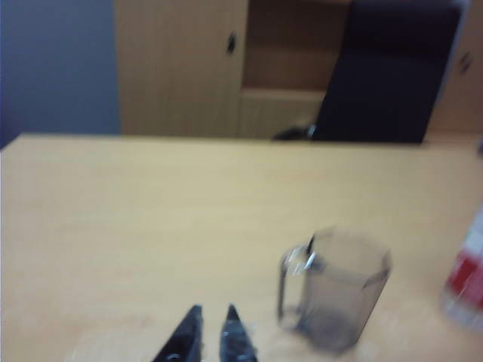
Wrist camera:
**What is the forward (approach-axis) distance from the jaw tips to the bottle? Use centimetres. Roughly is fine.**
23

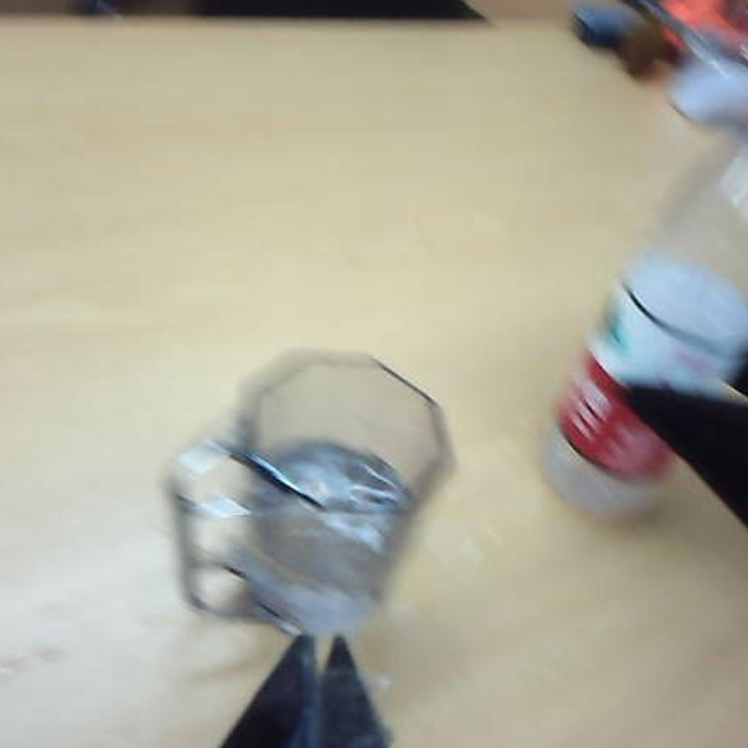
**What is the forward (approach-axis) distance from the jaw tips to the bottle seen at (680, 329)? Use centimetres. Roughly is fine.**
25

